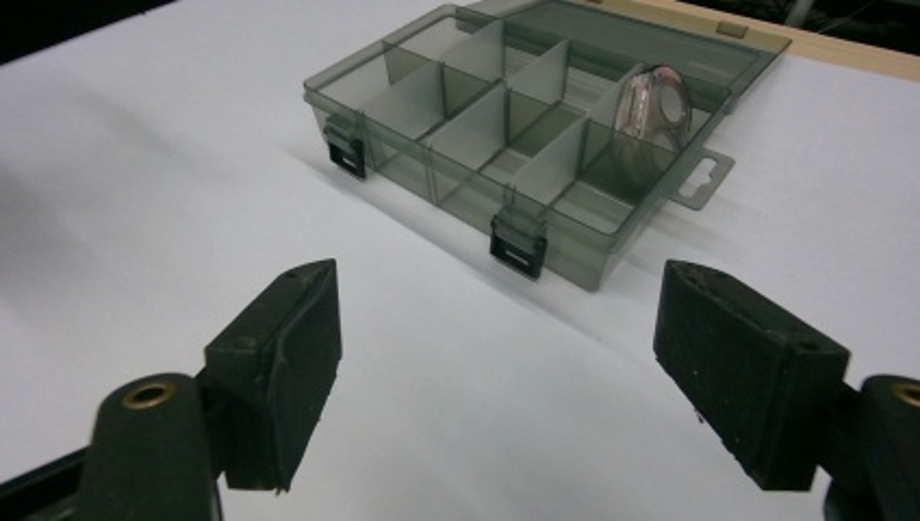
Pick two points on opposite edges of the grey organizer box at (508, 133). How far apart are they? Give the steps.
Physical span ≈ 22.0 cm
Edge pixels: (306, 100), (728, 170)
Span in the image = √((728 - 306)² + (170 - 100)²) = 428 px
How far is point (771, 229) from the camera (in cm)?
23.3
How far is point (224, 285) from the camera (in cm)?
22.8
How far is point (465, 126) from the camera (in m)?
0.241
